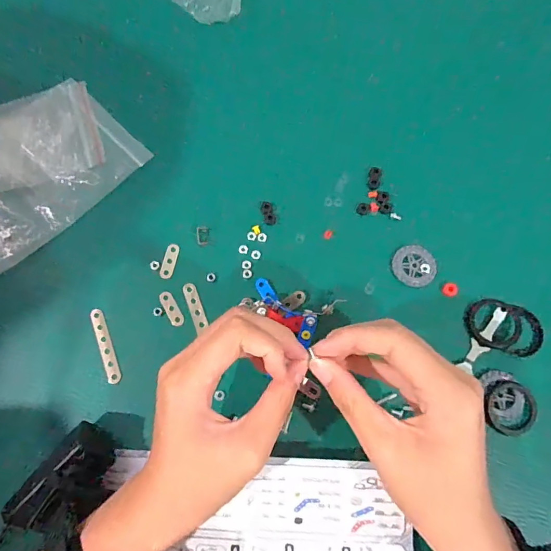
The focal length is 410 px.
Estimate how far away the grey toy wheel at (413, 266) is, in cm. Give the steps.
Opposite edges: (390, 266), (437, 266)
True size ≈ 3.8 cm
Size in the image = 437 - 390 = 47 px
Distance from the camera = focal length * true size / size in the image = 410 * 3.8 / 47 = 33.1 cm
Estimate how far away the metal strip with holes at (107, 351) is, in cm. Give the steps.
Opposite edges: (94, 308), (116, 384)
True size ≈ 6.1 cm
Size in the image = sqrt((116 - 94)^2 + (384 - 308)^2) = 79 px
Distance from the camera = focal length * true size / size in the image = 410 * 6.1 / 79 = 31.7 cm
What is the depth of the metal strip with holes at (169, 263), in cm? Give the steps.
Opposite edges: (175, 244), (164, 279)
True size ≈ 3.0 cm
Size in the image = sqrt((175 - 164)^2 + (279 - 244)^2) = 37 px
Distance from the camera = focal length * true size / size in the image = 410 * 3.0 / 37 = 33.2 cm
